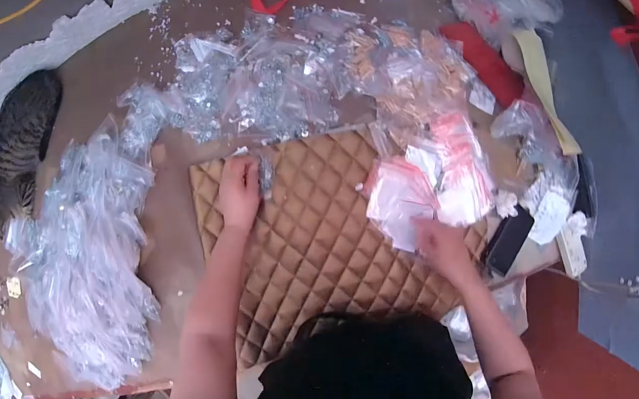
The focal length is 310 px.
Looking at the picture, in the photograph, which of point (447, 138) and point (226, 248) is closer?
point (226, 248)

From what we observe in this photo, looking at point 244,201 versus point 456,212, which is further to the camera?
point 456,212

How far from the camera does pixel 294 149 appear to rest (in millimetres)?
574

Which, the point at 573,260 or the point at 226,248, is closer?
the point at 226,248

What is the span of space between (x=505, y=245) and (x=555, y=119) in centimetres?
29.3

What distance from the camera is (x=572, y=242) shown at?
554mm

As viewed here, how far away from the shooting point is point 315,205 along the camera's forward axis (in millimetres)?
580

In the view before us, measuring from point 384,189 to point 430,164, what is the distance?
10.4 cm

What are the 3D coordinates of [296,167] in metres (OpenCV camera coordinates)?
(-0.042, -0.060, 0.578)

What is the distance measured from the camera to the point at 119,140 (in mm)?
539

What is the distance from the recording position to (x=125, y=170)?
0.55 m

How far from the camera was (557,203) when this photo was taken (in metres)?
0.57

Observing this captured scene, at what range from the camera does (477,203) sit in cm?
57.9

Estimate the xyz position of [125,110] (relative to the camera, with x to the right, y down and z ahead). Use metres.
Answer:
(-0.407, -0.203, 0.551)

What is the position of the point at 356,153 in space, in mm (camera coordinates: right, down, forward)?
(68, -88, 581)

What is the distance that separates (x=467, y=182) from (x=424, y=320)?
0.951 feet

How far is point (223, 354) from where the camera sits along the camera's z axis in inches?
14.04

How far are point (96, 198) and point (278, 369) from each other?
51.6cm

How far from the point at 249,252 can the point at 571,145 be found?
0.68 metres

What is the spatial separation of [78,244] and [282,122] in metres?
0.51

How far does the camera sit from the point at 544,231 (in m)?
0.59
